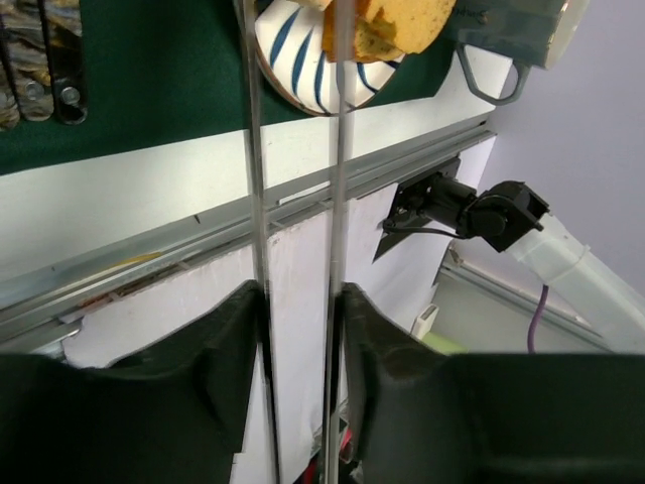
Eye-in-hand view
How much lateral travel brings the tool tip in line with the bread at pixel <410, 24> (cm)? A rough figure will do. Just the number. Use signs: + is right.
+6

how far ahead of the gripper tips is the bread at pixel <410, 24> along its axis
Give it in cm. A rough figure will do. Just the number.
17

